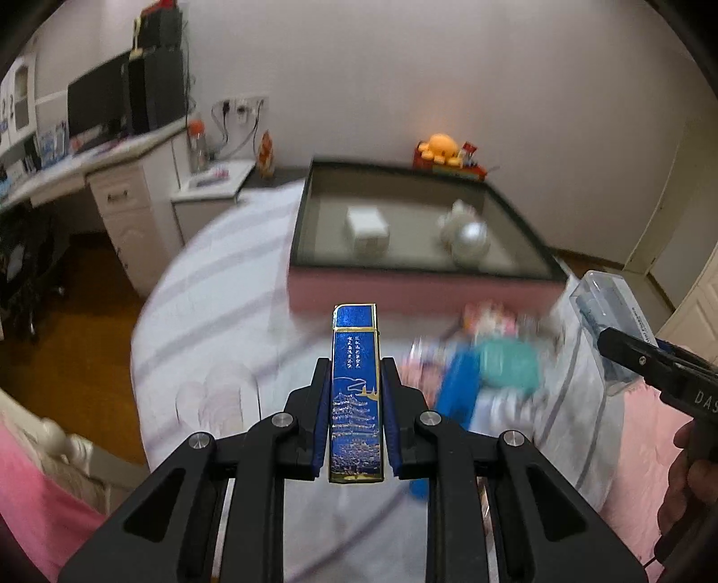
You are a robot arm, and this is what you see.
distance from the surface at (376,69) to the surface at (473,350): 132.2 centimetres.
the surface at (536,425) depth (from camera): 12.6 centimetres.
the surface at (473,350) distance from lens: 17.0 centimetres.
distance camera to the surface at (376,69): 94.9 centimetres.
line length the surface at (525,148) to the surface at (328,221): 156.9 centimetres.
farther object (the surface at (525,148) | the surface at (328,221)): The surface at (525,148).
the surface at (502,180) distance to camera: 137.7 centimetres.
